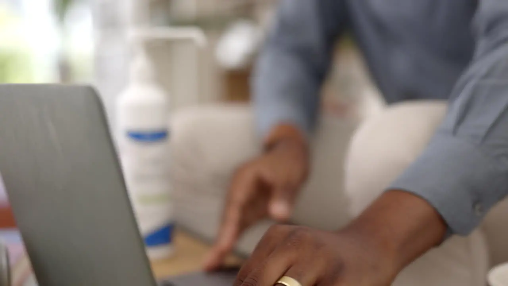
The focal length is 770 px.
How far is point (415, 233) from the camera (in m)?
0.609
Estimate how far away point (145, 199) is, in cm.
86.5
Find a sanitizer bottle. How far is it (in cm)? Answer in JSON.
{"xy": [147, 155], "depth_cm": 85.7}
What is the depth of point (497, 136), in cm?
63.4
